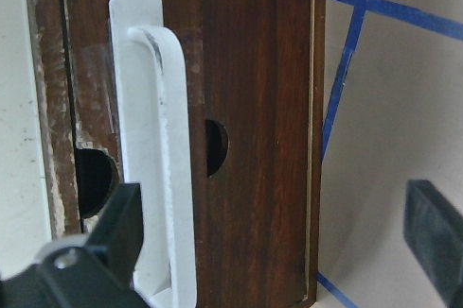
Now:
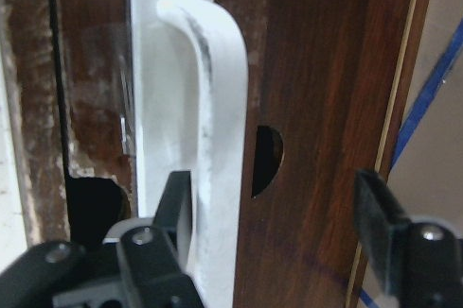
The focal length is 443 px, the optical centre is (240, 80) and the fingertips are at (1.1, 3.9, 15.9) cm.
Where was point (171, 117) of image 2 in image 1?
[142, 104]
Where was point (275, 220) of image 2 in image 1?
[229, 198]
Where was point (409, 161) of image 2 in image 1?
[334, 152]
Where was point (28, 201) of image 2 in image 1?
[50, 164]
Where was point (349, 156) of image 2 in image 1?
[284, 147]
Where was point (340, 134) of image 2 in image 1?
[272, 129]
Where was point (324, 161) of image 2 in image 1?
[263, 150]
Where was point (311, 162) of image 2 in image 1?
[253, 150]
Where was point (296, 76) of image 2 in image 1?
[230, 82]
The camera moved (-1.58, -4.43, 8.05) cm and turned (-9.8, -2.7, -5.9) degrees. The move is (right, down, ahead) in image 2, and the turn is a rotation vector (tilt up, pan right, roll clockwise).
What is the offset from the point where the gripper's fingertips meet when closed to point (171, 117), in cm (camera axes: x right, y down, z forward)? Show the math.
In image 1: (142, 104)
Lens distortion: small
Without the rotation = (142, 104) rotated by (9.8, 2.7, 5.9) degrees = (165, 19)
Parallax in y = 19 - 117 = -98 px
Pixels from centre = 19 - 80 = -61 px
Depth = (focal length * move down - pixels from centre * move ahead) / parallax = (443 * (-4.43) - (-61) * 8.05) / (-98) = (-1962.49 - (-491.05)) / (-98) = -1471.44 / (-98) = 15.0 cm
Right of the camera = (x - centre x) * depth / focal length = (171 - 240) * 15.0 / 443 = -2.3 cm
Down from the camera = (y - centre y) * depth / focal length = (117 - 80) * 15.0 / 443 = 1.3 cm
Offset = (right, down, depth) - fingertips = (-2.3, 1.3, 15.0) - (1.1, 3.9, 15.9) = (-3.4, -2.6, -0.9) cm
Is that point where the fingertips would close? no
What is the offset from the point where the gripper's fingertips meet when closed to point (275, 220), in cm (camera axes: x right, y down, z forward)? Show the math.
In image 1: (229, 198)
Lens distortion: small
Without the rotation = (229, 198) rotated by (9.8, 2.7, 5.9) degrees = (242, 119)
Parallax in y = 119 - 220 = -101 px
Pixels from centre = 119 - 80 = 39 px
Depth = (focal length * move down - pixels from centre * move ahead) / parallax = (443 * (-4.43) - 39 * 8.05) / (-101) = (-1962.49 - 313.95) / (-101) = -2276.44 / (-101) = 22.5 cm
Right of the camera = (x - centre x) * depth / focal length = (275 - 240) * 22.5 / 443 = 1.8 cm
Down from the camera = (y - centre y) * depth / focal length = (220 - 80) * 22.5 / 443 = 7.1 cm
Offset = (right, down, depth) - fingertips = (1.8, 7.1, 22.5) - (1.1, 3.9, 15.9) = (0.7, 3.2, 6.6) cm
Is that point where the fingertips would close? no
